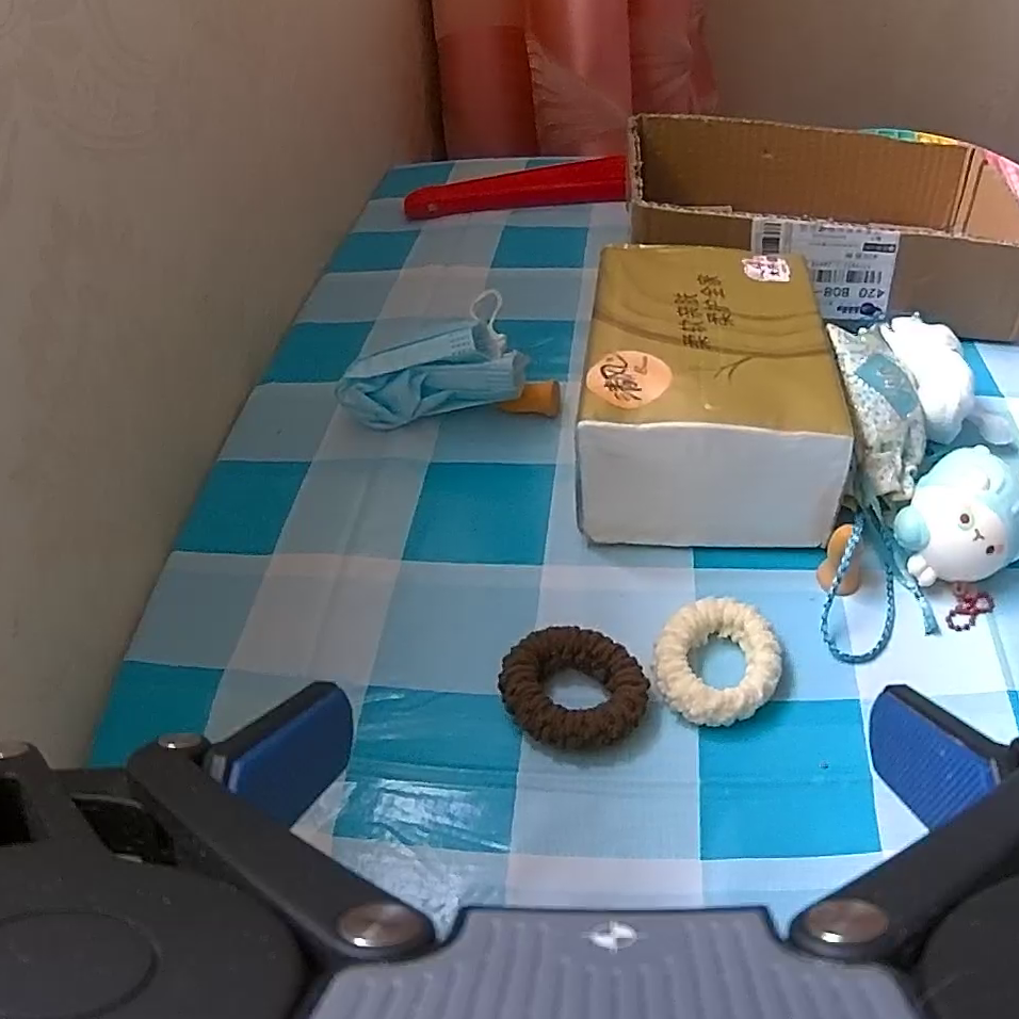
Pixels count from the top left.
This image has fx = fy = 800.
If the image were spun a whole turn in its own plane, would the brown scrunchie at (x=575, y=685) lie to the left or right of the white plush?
left

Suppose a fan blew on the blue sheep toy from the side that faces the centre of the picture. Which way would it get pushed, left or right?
right

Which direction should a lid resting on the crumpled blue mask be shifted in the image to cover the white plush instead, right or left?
right

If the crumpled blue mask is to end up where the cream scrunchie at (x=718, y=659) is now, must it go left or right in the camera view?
right

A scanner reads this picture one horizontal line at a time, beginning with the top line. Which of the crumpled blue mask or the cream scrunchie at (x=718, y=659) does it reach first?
the crumpled blue mask

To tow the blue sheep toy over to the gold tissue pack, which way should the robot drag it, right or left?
left

